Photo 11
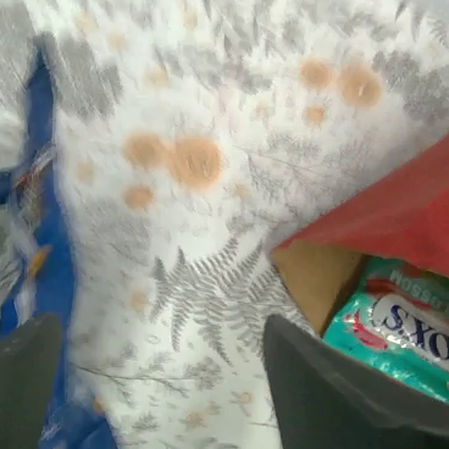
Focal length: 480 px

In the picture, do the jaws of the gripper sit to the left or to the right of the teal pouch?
left
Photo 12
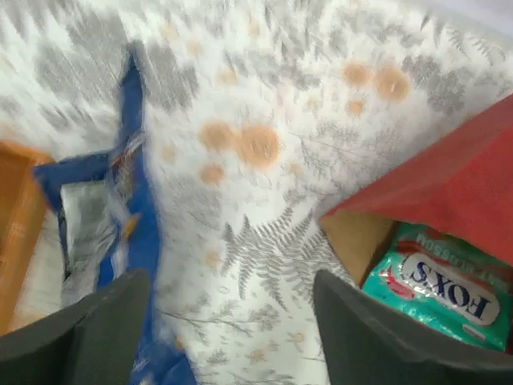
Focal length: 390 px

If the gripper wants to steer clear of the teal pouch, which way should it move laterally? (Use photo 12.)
left
